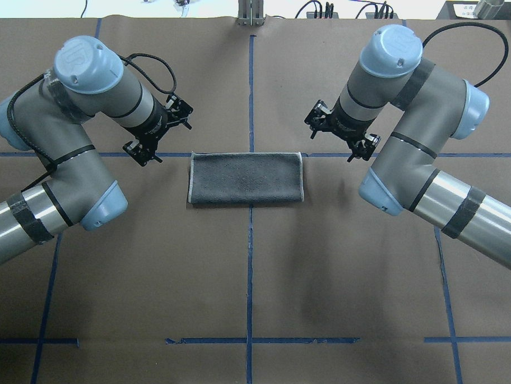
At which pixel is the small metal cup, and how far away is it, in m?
(484, 9), 1.082 m
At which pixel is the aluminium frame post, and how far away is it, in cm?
(250, 12), 98.9 cm
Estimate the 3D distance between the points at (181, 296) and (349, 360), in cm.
34.9
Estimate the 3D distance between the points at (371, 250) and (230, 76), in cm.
54.1
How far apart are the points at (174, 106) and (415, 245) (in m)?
0.564
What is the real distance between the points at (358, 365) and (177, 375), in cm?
34.1
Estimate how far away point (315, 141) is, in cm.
90.7
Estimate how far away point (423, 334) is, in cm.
76.2
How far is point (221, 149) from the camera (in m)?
0.900
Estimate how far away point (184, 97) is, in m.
0.945
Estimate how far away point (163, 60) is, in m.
0.982
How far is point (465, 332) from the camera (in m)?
0.764
